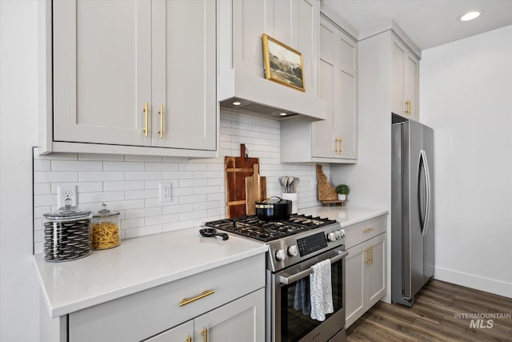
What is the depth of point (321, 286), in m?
1.604
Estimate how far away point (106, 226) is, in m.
1.354
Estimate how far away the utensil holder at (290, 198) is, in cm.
233.0
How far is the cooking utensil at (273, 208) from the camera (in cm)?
185.8
